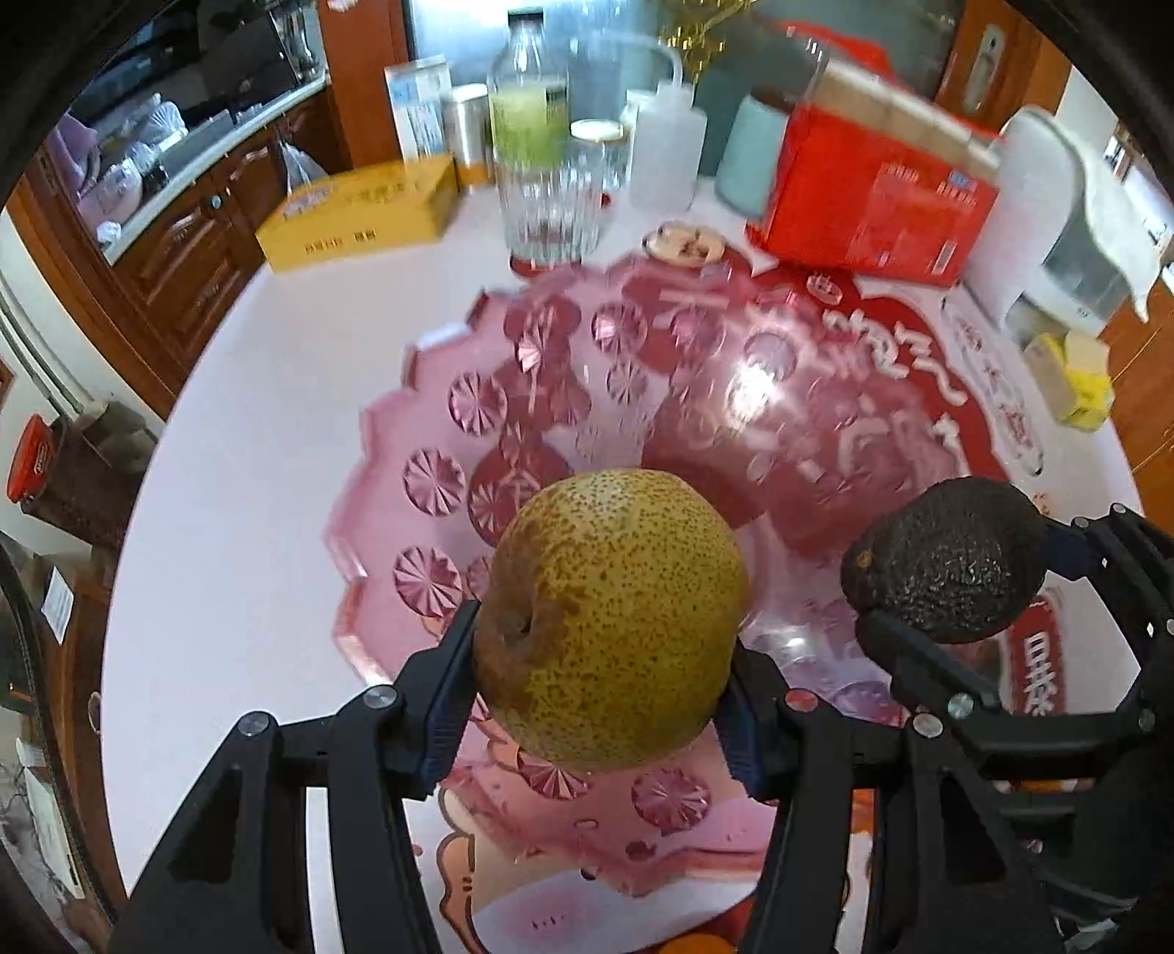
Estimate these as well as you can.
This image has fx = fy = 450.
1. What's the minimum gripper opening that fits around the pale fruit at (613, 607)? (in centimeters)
around 5.5 centimeters
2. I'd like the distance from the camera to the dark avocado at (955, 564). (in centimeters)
around 9.4 centimeters
